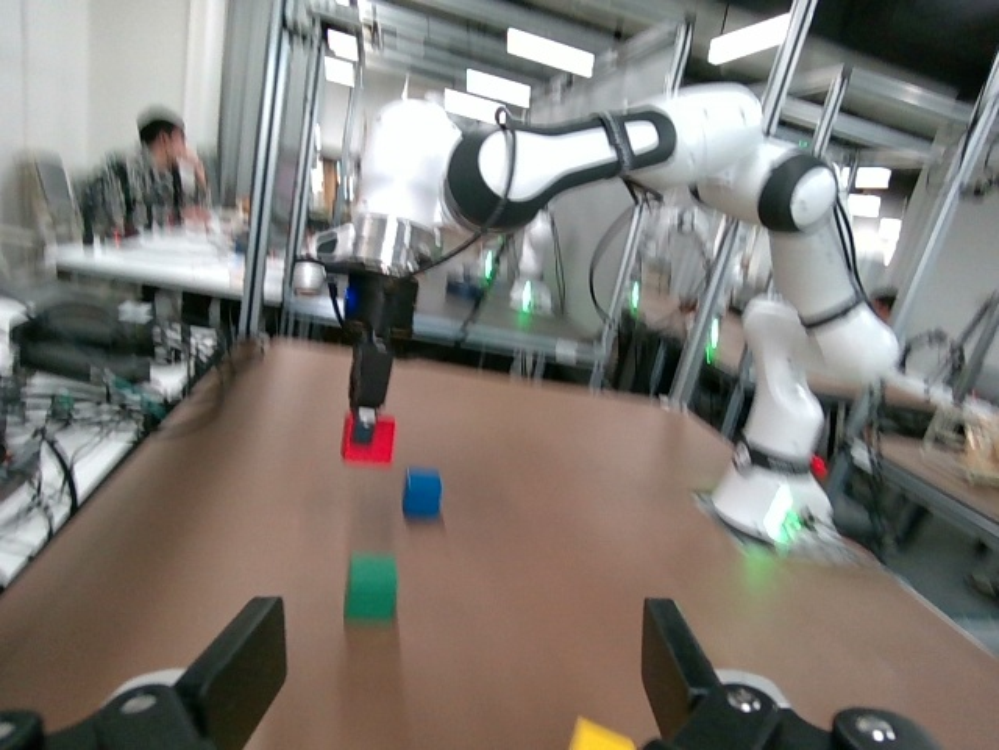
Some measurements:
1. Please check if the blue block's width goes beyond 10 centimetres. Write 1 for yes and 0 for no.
0
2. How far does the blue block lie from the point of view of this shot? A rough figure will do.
86 centimetres.
